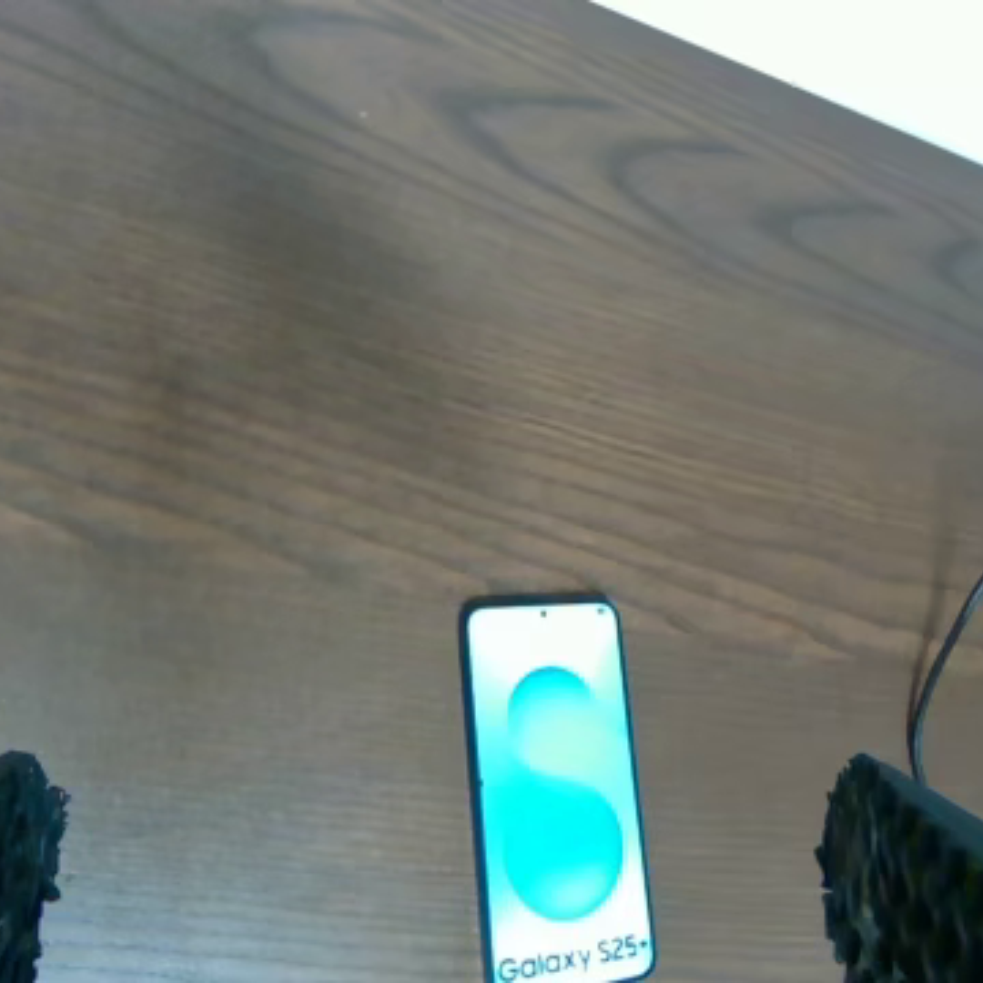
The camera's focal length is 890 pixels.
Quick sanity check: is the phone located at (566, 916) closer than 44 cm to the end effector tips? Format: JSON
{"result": true}
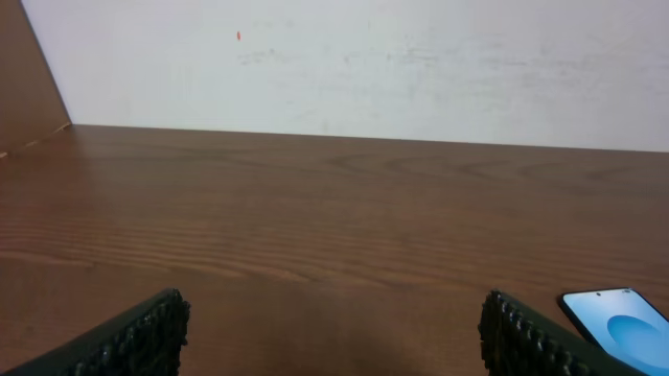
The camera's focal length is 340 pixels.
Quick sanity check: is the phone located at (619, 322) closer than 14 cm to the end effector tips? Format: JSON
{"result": false}
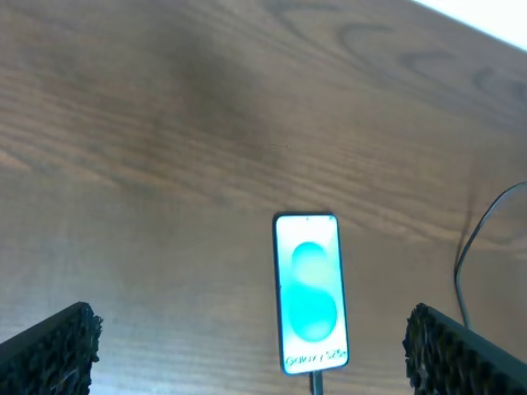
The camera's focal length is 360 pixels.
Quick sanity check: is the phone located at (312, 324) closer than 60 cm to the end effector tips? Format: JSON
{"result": true}
